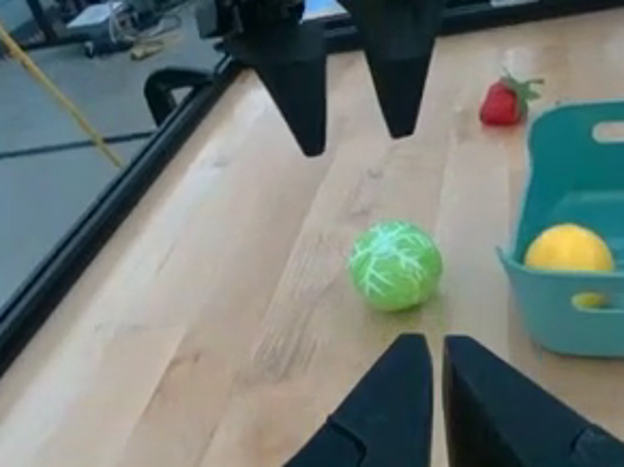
How far off is the point at (273, 121) from the point at (406, 211)? [mm] Digits only.
Answer: 229
How far does the point at (399, 189) lie from the point of view of this shot? [mm] Digits only.
Answer: 491
i need the depth for the point at (236, 116)
[mm] Digits only.
Answer: 684
Which one is farther, camera-wise: the point at (543, 97) or the point at (558, 191)?
Answer: point at (543, 97)
is the point at (406, 211) nearer to camera compared to the point at (273, 121)
Answer: Yep.
does the point at (35, 243) sit further than 5000 millimetres away from the lens
Answer: Nope.
Now find how far the point at (543, 97) is from the point at (399, 189). [mm] Digits only.
Answer: 156
